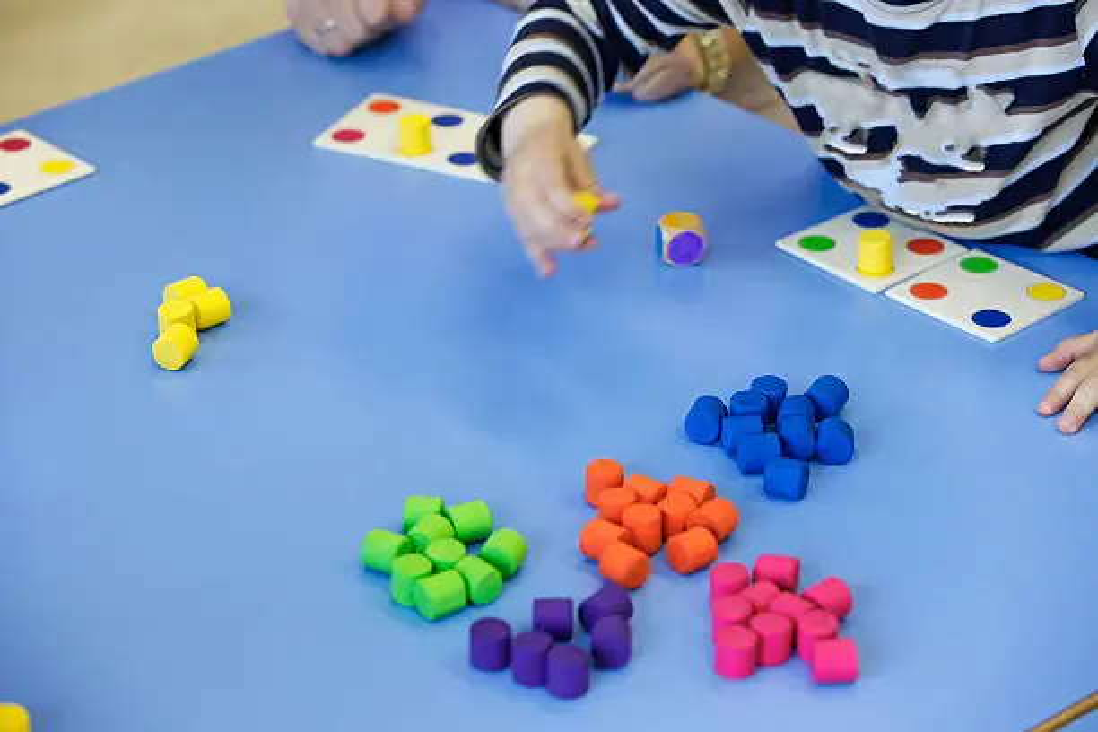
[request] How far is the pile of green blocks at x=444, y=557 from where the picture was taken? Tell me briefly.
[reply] 1.40 m from the camera.
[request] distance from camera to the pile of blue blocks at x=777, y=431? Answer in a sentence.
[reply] I'd say 1.51 m.
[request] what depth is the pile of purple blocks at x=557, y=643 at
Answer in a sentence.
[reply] It's roughly 1.36 m from the lens.
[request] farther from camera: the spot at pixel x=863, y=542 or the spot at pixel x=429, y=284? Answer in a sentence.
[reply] That would be the spot at pixel x=429, y=284.
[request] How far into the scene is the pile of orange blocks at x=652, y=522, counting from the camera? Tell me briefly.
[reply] About 1.42 m.
